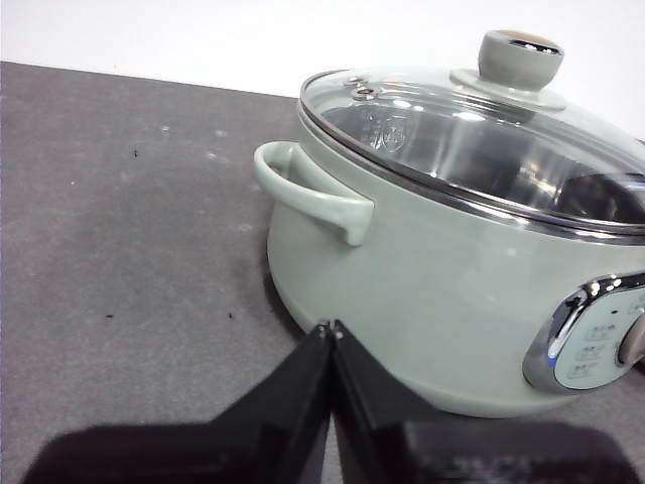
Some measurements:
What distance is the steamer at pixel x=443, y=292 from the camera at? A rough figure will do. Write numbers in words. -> twenty-one centimetres
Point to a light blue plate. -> not in frame
